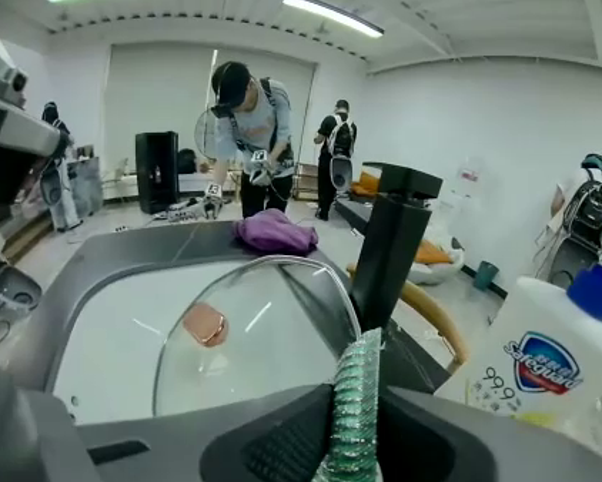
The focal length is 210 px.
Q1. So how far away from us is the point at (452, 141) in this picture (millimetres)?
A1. 2275 millimetres

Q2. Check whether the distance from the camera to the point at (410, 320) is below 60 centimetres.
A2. No

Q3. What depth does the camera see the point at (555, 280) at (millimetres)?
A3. 731 millimetres

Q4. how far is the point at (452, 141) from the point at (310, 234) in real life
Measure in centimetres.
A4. 293.8 centimetres

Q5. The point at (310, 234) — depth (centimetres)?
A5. 42.5 centimetres

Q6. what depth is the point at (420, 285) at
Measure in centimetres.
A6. 176.3 centimetres

